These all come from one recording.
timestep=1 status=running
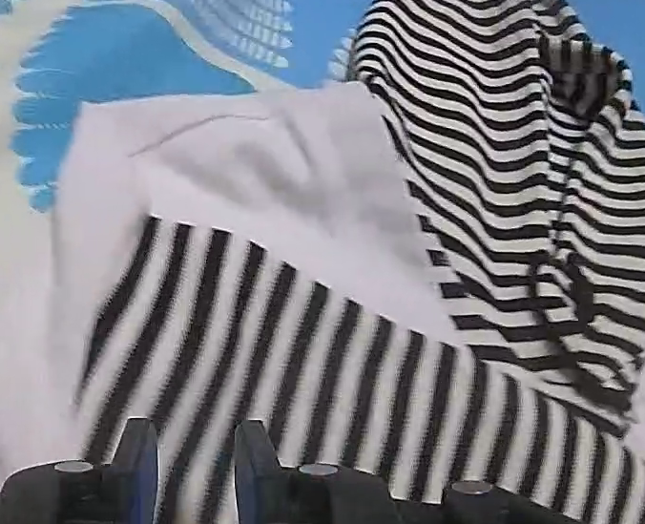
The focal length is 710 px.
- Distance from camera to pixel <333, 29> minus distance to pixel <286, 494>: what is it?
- 13.2 inches
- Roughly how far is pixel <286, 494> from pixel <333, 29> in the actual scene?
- 15.0 inches
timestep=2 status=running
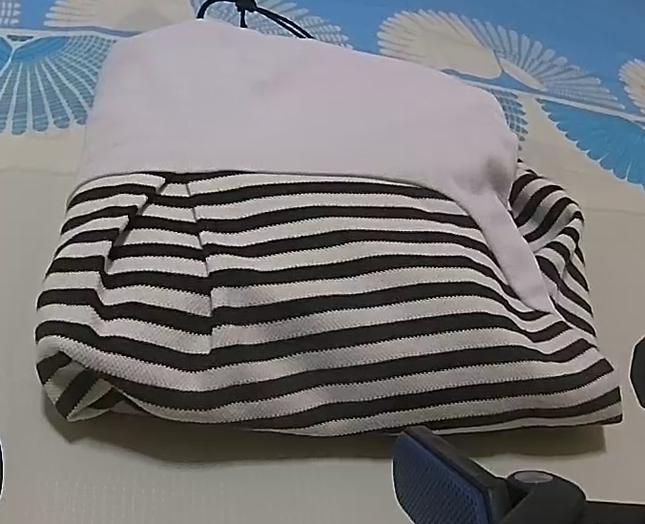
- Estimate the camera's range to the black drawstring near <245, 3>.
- 25.5 inches
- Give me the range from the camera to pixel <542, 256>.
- 15.3 inches
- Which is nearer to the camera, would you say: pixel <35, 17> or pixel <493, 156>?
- pixel <493, 156>
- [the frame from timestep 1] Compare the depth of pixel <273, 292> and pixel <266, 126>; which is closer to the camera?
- pixel <273, 292>
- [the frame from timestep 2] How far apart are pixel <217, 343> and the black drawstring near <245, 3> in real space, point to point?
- 18.2 inches
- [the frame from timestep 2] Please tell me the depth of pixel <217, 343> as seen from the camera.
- 11.1 inches
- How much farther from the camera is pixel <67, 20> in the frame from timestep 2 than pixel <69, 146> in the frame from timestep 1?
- 9.8 inches
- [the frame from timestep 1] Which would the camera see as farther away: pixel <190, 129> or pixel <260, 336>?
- pixel <190, 129>
